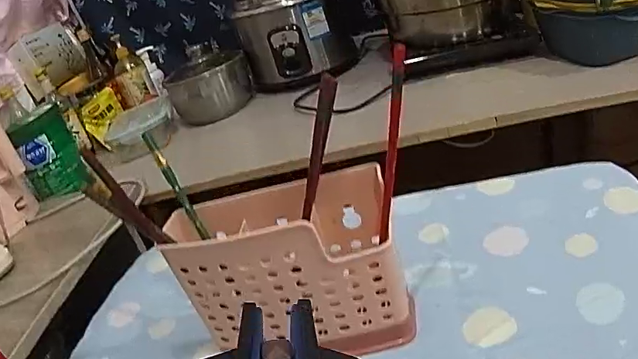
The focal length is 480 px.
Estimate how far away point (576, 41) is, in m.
0.642
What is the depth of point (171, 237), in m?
0.409
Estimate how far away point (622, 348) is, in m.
0.288
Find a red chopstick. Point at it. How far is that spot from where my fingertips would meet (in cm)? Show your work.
Where the fingertips would meet: at (281, 332), depth ≈ 12.9 cm
Red chopstick: at (392, 150), depth ≈ 35.3 cm
Ahead = object depth − fingertip depth = 35.3 − 12.9 = 22.4 cm
Right of the fingertips ≈ 8.5 cm
Down from the fingertips ≈ -7.4 cm
Straight-line distance = √(ahead² + right² + down²) = √(22.4² + 8.5² + (-7.4)²) = 25.1 cm
